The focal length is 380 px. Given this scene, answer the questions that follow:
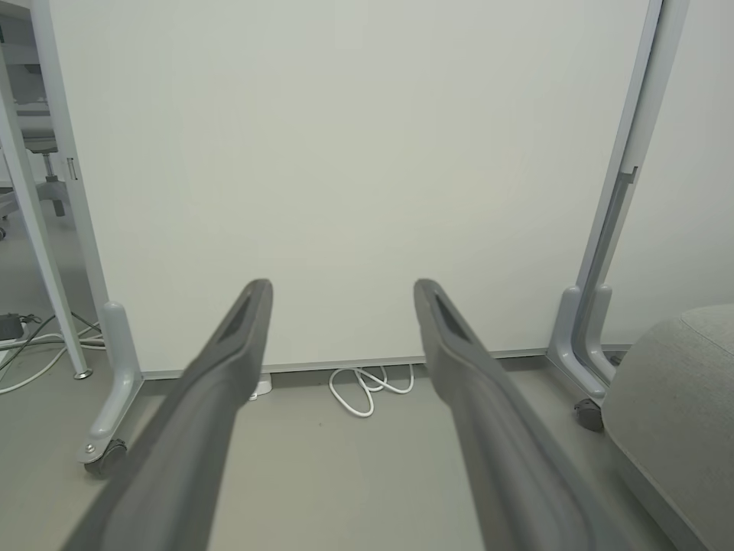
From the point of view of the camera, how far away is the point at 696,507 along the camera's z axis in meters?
0.47

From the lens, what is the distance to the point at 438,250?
2.471ft

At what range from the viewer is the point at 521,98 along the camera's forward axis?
2.137 ft

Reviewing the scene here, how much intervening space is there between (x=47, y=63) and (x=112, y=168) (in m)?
0.17

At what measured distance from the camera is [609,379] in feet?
2.73

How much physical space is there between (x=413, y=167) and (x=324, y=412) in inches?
21.02

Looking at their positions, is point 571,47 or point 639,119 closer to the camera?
point 571,47

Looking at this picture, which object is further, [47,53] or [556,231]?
[556,231]

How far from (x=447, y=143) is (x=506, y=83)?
0.454 feet

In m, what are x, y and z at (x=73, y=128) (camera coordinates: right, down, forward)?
(-0.472, -0.237, 0.562)

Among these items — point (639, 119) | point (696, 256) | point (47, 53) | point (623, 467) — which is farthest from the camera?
point (696, 256)

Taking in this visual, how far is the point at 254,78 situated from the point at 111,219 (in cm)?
35.2

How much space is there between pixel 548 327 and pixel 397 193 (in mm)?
495

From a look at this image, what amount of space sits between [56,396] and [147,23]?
794 mm

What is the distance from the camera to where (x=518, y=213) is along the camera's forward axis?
745 millimetres

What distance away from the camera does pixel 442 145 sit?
0.67m

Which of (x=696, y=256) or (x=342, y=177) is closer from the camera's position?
(x=342, y=177)

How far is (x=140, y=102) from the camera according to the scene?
1.847 feet

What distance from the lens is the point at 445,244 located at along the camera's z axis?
2.460 feet

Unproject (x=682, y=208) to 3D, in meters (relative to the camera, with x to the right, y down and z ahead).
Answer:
(0.677, -0.144, 0.795)

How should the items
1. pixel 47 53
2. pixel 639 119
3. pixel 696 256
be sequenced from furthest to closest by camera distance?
pixel 696 256 → pixel 639 119 → pixel 47 53

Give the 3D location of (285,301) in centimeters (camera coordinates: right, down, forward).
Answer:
(-16.3, 5.1, 74.7)

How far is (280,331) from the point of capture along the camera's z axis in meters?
0.77
